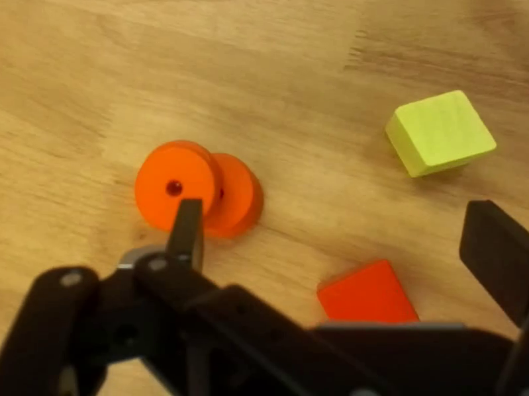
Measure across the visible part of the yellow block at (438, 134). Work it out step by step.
Real size: about 3.0 cm
Edges: (422, 100), (454, 166)
Apparent size = sqrt((454 - 422)^2 + (166 - 100)^2) = 73 px
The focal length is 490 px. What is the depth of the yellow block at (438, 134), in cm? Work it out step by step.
Distance = focal length * real size / apparent size = 490 * 3.0 / 73 = 20.1 cm
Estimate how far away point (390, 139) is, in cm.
23.1
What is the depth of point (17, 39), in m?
0.274
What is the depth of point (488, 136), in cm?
19.5
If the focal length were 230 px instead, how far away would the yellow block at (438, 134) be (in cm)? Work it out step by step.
Distance = focal length * real size / apparent size = 230 * 3.0 / 73 = 9.5 cm
